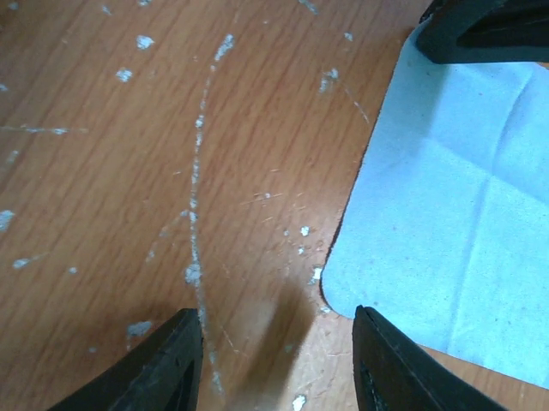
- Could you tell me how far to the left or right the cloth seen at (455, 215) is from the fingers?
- Right by 0.070 meters.
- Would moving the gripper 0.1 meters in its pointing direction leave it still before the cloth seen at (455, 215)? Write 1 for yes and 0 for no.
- 0
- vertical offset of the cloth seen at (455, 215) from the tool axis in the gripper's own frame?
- Up by 0.014 meters.
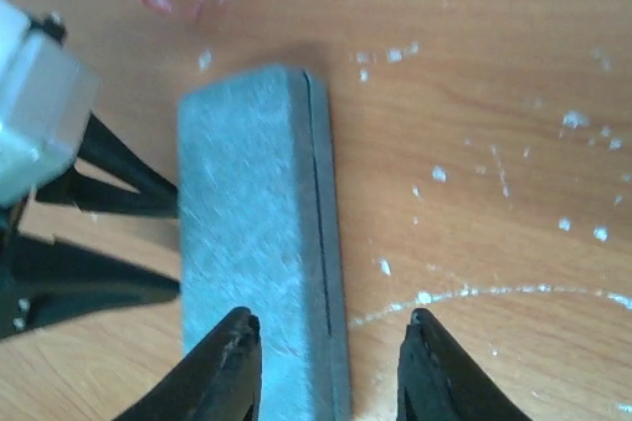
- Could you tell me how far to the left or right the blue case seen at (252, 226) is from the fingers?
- Left by 0.033 meters.
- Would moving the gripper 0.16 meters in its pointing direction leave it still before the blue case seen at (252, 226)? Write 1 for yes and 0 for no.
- 0
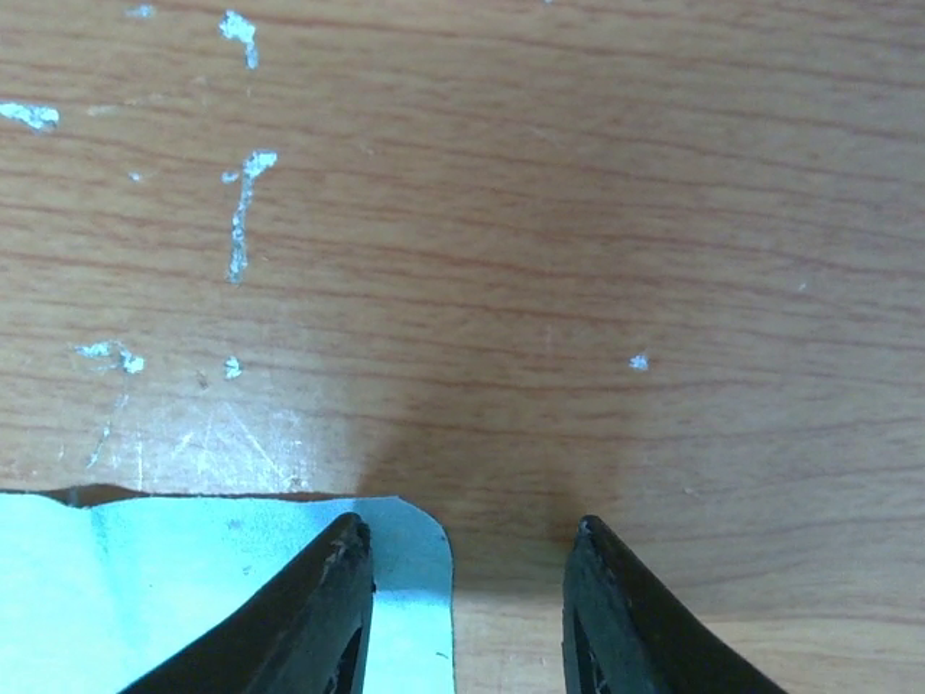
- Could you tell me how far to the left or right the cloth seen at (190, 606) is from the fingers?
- Left by 0.051 meters.
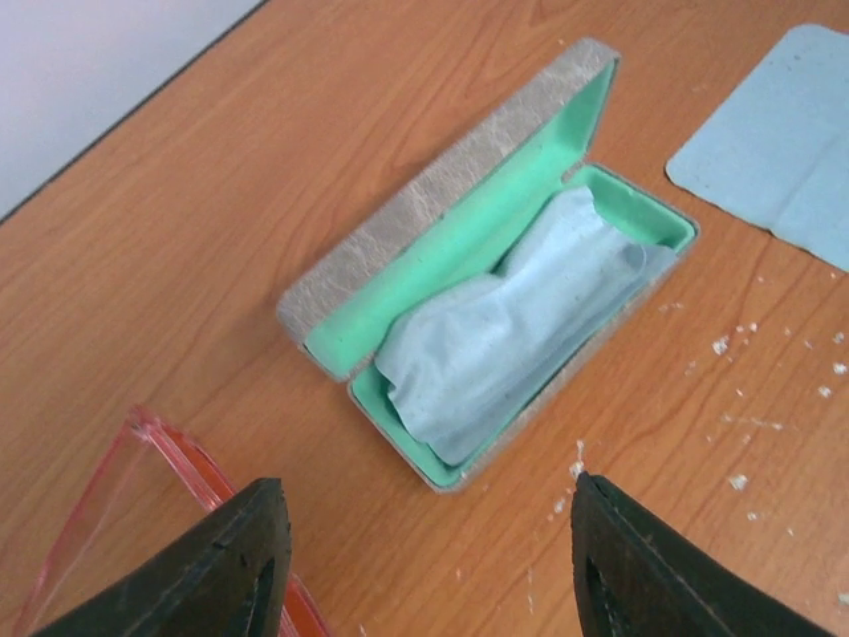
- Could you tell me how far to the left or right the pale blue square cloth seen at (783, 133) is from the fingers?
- Right by 0.180 meters.
